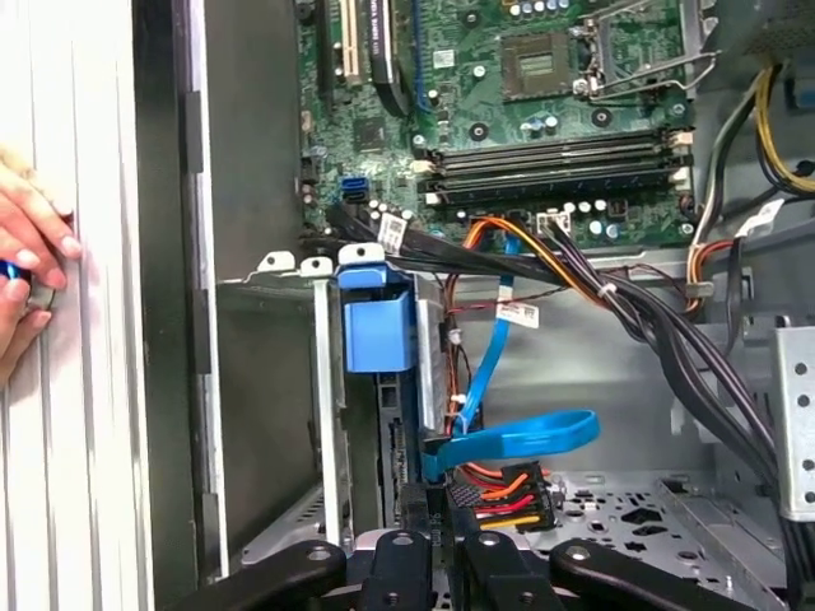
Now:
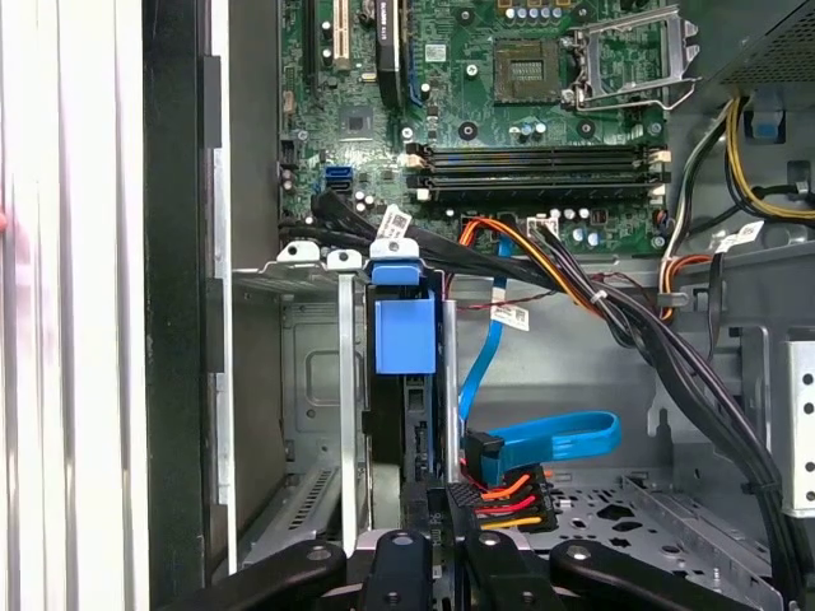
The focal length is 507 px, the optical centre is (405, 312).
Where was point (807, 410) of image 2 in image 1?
[803, 403]
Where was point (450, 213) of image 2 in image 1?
[461, 214]
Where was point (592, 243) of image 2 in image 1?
[612, 235]
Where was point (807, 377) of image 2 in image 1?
[801, 366]
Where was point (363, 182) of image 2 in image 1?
[379, 191]
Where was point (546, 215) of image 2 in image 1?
[558, 210]
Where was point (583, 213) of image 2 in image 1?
[600, 204]
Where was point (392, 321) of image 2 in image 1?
[362, 322]
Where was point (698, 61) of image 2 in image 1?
[717, 33]
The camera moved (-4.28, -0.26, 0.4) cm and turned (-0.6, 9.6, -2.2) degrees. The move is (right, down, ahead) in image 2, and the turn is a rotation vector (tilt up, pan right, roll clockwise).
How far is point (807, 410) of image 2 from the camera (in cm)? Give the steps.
Same point in image 1: (803, 403)
Lens distortion: small
Corrected for the turn = (803, 403) rotated by (0.6, -9.6, 2.2) degrees = (677, 400)
Disparity in x = 677 - 807 = -130 px
Pixels from centre = 677 - 405 = 272 px
Depth = (focal length * move right - pixels from centre * move ahead) / disparity = (507 * (-4.28) - 272 * 0.4) / (-130) = (-2169.96 - 108.8) / (-130) = -2278.76 / (-130) = 17.5 cm
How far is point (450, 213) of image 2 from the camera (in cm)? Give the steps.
Same point in image 1: (461, 214)
Lens distortion: small
Corrected for the turn = (461, 214) rotated by (0.6, -9.6, 2.2) degrees = (380, 210)
Disparity in x = 380 - 450 = -70 px
Pixels from centre = 380 - 405 = -25 px
Depth = (focal length * move right - pixels from centre * move ahead) / disparity = (507 * (-4.28) - (-25) * 0.4) / (-70) = (-2169.96 - (-10)) / (-70) = -2159.96 / (-70) = 30.9 cm
